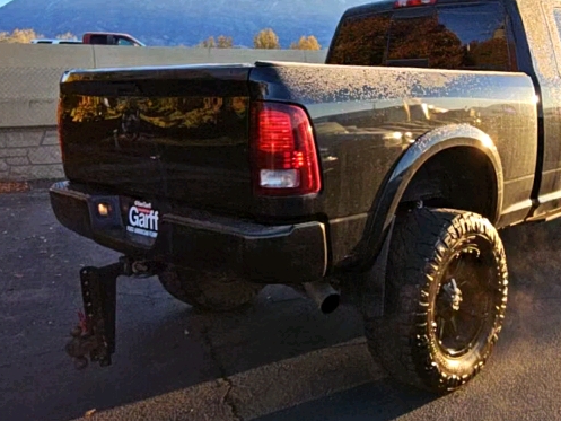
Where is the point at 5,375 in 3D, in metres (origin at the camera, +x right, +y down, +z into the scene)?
(-1.42, 0.85, 3.90)

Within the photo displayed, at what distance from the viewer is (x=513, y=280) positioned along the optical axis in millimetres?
4974

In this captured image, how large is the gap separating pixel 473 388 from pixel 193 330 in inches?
70.7

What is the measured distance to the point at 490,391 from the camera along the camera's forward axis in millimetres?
3308

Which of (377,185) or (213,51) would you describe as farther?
(213,51)

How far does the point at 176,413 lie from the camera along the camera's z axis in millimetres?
3329

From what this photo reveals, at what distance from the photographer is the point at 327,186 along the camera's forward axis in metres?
2.78

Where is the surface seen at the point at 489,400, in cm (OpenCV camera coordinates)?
(100, 90, 322)

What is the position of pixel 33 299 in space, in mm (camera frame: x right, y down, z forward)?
(-1707, 606, 5159)

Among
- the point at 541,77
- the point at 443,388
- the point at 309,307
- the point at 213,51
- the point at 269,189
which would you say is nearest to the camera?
the point at 269,189

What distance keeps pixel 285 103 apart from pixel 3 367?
237 centimetres

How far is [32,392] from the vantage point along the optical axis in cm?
366

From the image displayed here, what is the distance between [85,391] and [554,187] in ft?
9.67

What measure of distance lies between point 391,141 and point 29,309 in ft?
10.0

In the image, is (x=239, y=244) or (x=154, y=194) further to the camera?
(x=154, y=194)

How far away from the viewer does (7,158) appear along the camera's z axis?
10409 mm

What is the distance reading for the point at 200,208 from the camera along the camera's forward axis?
10.1 feet

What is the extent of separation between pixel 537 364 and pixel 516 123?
1312mm

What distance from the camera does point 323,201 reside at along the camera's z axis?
278 cm

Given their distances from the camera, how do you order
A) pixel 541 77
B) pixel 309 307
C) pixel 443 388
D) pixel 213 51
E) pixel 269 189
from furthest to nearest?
pixel 213 51, pixel 309 307, pixel 541 77, pixel 443 388, pixel 269 189

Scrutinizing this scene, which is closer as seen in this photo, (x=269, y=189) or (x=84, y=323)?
(x=269, y=189)

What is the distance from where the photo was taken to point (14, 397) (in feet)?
11.9

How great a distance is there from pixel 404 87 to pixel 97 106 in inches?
61.2
